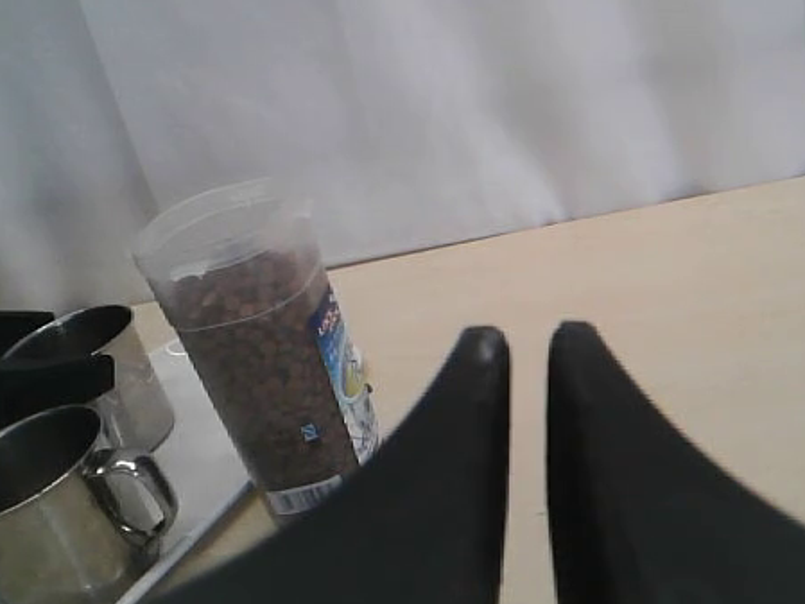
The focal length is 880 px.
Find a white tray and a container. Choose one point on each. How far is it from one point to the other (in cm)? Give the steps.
White tray: at (199, 459), depth ≈ 54.0 cm
Container: at (232, 266), depth ≈ 40.0 cm
Gap in the image plane ≈ 14.3 cm
Depth gap = 54.0 − 40.0 = 14.0 cm
Straight-line distance = √(gap in the image plane² + depth gap²) = √(14.3² + 14.0²) = 20.0 cm
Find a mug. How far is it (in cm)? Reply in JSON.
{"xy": [43, 527], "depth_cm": 42.4}
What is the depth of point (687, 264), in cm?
60.7
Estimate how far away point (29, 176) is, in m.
0.759
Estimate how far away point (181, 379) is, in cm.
64.0
